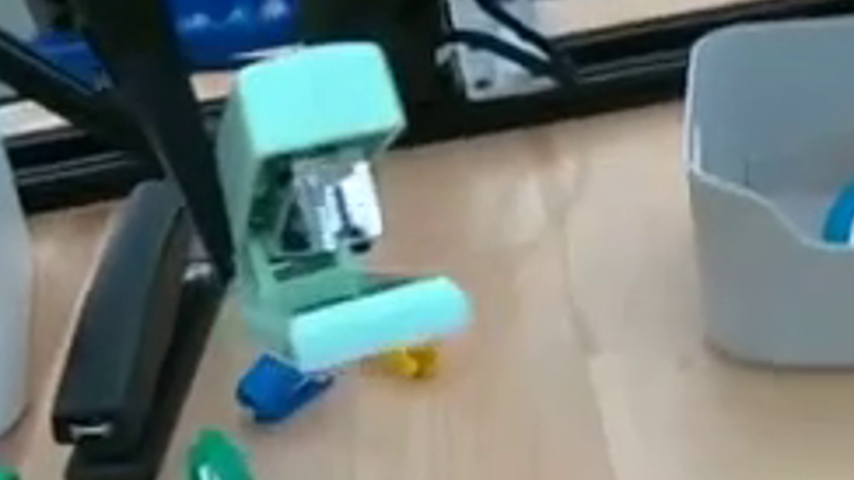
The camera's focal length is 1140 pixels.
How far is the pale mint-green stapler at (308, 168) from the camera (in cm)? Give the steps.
True size ≈ 5.4 cm
Endpoints: (273, 61), (371, 354)
Size in pixels = √((371 − 273)² + (354 − 61)²) = 309 px
Distance = focal length × true size / size in pixels = 1140 × 5.4 / 309 = 19.9 cm
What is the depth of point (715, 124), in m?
0.482
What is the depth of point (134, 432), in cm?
43.3
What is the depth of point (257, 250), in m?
0.242
